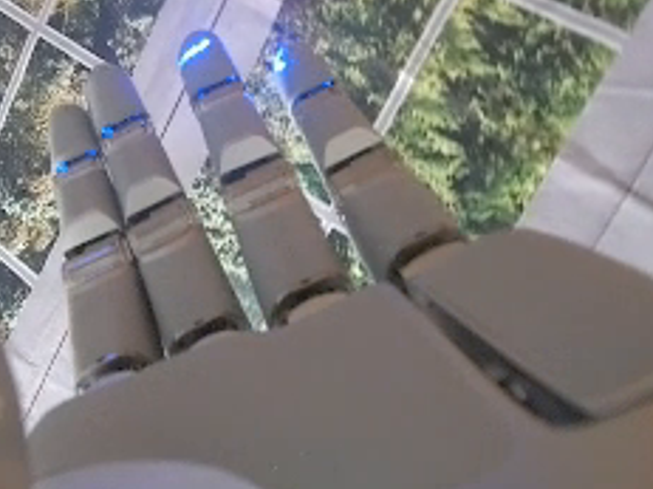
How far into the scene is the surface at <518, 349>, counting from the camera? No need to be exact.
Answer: Around 74 mm
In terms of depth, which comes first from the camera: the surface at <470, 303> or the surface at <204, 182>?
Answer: The surface at <470, 303>
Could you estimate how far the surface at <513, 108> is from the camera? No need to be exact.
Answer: Around 485 mm
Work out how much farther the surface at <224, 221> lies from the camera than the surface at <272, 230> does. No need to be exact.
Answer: Around 400 mm
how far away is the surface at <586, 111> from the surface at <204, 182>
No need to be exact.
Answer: Around 285 mm
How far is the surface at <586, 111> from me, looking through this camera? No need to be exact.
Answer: Around 478 mm
